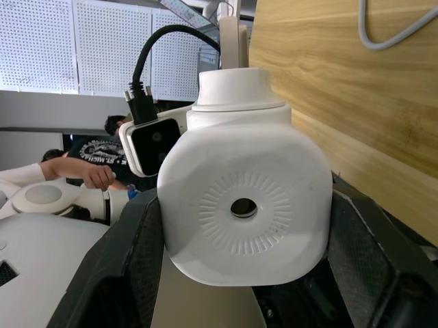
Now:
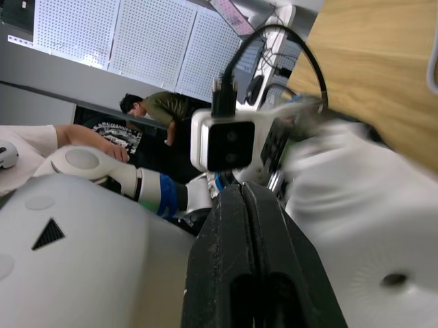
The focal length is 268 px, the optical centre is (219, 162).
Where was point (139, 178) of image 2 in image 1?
[107, 200]
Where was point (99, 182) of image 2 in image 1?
[64, 213]
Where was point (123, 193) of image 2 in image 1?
[93, 217]
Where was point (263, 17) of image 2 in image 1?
[215, 4]
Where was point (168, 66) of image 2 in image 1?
hidden
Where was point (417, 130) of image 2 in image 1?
[363, 88]
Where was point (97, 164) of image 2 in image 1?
[60, 196]
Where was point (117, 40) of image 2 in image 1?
[81, 62]
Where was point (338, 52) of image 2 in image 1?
[283, 25]
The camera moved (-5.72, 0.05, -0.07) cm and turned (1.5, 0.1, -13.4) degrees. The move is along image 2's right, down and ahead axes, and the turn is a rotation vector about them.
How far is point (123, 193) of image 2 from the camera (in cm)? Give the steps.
Same point in image 1: (93, 217)
Lens distortion: small
Corrected for the turn = (93, 217) rotated by (-1.5, -0.1, 13.4) degrees = (82, 193)
Disparity in x = 82 - 123 = -41 px
Pixels from centre = 82 - 219 = -137 px
Depth = (focal length · move right - pixels from centre · move ahead) / disparity = (268 · (-5.72) - (-137) · (-0.07)) / (-41) = (-1532.96 - 9.59) / (-41) = -1542.55 / (-41) = 37.6 cm
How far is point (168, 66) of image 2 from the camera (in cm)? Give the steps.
Same point in image 1: hidden, so can't triangulate
Estimated depth ≈ 167.7 cm
